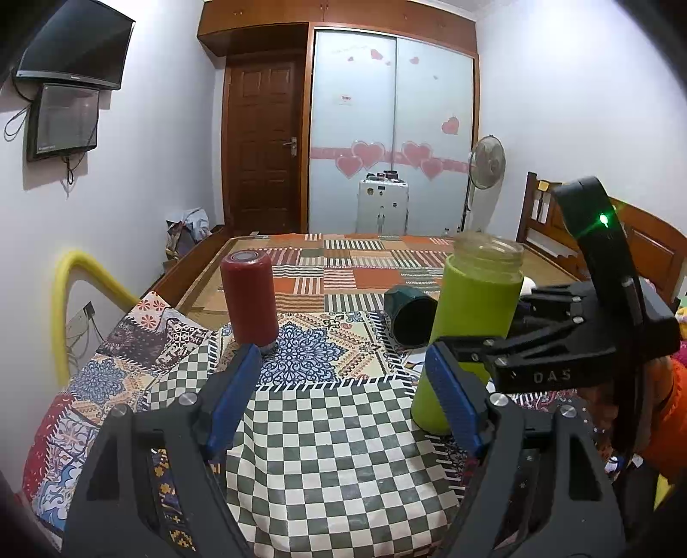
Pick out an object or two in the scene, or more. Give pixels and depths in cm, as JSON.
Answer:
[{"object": "checked cloth", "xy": [335, 451], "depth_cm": 19.5}, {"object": "green cup", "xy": [470, 331], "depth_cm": 15.7}, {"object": "bottle", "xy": [250, 296], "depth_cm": 27.1}]

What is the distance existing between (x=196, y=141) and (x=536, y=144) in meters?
2.744

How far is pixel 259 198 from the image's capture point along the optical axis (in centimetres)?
261.2

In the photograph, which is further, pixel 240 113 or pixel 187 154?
pixel 240 113

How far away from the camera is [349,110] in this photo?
6.024 ft

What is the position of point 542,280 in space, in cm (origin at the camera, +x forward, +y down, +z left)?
(101.1, 2.0, -95.5)

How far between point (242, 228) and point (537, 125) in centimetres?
292.3

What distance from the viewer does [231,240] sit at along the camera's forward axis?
129.9cm

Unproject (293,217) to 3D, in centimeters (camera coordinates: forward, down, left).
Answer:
(273.3, -62.2, 54.1)

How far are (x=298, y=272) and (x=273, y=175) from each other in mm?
1948

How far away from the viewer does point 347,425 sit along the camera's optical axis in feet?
0.731

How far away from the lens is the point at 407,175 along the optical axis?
2.096 m

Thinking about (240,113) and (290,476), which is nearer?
(290,476)

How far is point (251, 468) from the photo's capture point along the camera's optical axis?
0.512ft

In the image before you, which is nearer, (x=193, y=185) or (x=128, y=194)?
(x=128, y=194)

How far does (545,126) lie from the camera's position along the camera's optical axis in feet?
3.773

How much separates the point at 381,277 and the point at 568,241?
1205mm

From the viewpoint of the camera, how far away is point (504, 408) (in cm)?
6.5
